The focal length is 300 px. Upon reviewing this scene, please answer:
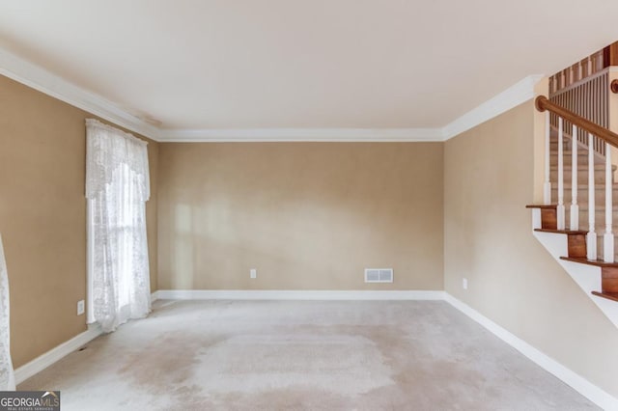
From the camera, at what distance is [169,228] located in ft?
14.5

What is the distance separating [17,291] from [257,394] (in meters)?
2.00

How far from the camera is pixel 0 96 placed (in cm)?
217

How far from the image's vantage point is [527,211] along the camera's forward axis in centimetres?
271

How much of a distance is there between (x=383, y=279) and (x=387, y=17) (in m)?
3.44

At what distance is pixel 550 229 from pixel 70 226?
14.0 ft

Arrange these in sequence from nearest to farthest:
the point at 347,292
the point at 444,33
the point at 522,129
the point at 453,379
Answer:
the point at 444,33, the point at 453,379, the point at 522,129, the point at 347,292

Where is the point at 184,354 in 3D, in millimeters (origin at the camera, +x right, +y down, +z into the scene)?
(-1144, 1375, 2721)

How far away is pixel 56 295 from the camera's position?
263cm

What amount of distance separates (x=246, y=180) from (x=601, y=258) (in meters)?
3.87

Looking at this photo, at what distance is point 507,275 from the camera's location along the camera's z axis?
9.78ft

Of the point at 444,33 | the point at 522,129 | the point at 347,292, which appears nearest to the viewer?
the point at 444,33

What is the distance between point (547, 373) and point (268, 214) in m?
3.46

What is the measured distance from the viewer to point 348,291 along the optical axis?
14.2ft

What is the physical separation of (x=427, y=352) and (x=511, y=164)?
1990 millimetres

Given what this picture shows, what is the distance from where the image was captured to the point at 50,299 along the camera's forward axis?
2.57 m

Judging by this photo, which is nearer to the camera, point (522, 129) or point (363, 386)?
point (363, 386)

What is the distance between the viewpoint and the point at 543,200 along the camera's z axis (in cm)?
260

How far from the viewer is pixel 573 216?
2.27 meters

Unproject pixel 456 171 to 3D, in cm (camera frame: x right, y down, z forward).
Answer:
(199, -46, 399)

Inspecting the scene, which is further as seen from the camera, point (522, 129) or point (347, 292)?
point (347, 292)

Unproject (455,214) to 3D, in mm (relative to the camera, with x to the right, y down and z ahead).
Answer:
(1988, 125, 4012)

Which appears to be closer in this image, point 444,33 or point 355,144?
point 444,33
